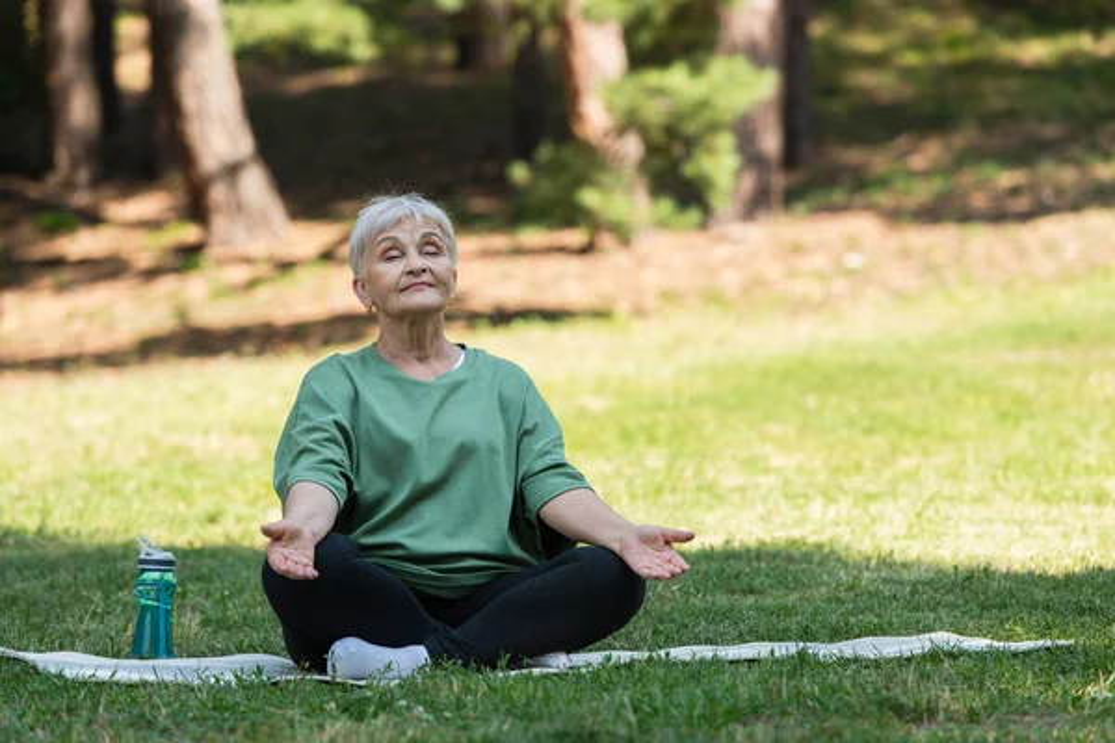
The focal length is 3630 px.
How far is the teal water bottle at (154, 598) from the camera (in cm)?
1077.3
